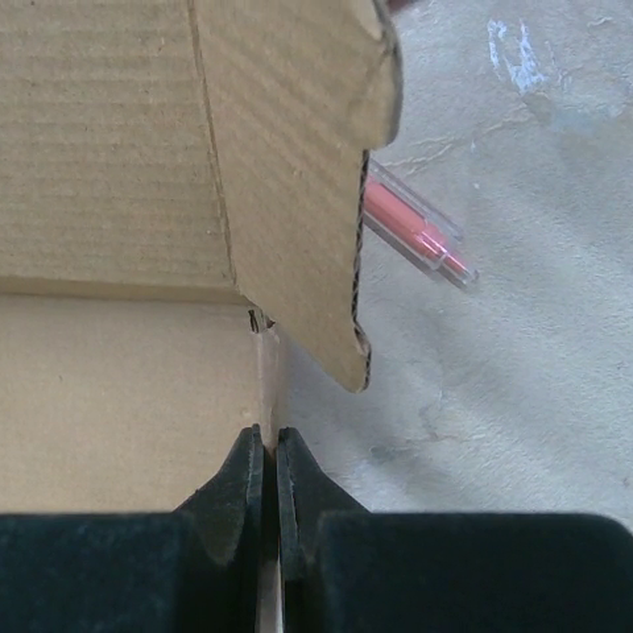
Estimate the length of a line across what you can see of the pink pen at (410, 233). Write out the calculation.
Actual span ≈ 1.8 cm
Edges: (398, 250), (433, 206)
Span in pixels = √((433 - 398)² + (250 - 206)²) = 56 px
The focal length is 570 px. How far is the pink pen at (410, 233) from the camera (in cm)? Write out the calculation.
Depth = focal length × actual span / span in pixels = 570 × 1.8 / 56 = 18.3 cm
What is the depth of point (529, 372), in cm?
17.8
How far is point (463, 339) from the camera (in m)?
0.18
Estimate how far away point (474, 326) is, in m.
0.18
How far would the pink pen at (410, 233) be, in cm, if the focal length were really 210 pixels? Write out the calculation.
Depth = focal length × actual span / span in pixels = 210 × 1.8 / 56 = 6.8 cm
